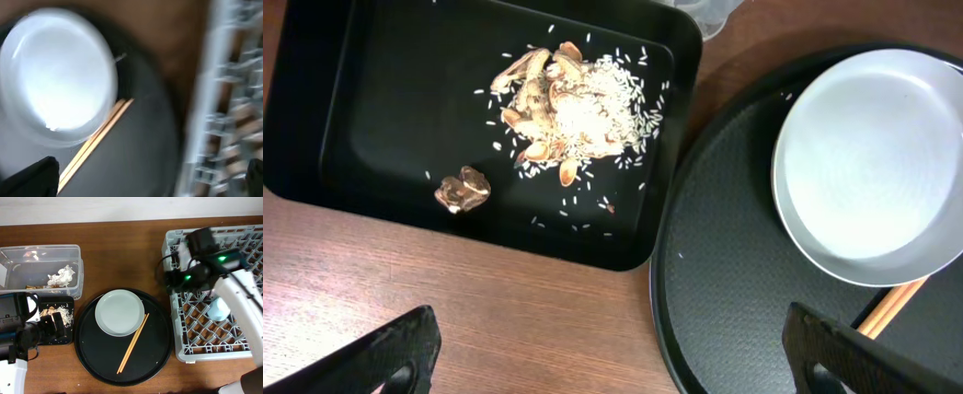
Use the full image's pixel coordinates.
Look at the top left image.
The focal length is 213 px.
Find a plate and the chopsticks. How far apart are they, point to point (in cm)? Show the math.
Plate: at (56, 78), depth ≈ 31.8 cm
Chopsticks: at (91, 143), depth ≈ 32.0 cm
Gap in the image plane ≈ 11.2 cm
Depth gap = 32.0 − 31.8 = 0.2 cm
Straight-line distance = √(gap in the image plane² + depth gap²) = √(11.2² + 0.2²) = 11.2 cm
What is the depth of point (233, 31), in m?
0.247
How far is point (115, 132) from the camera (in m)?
0.310
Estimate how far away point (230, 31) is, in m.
0.247
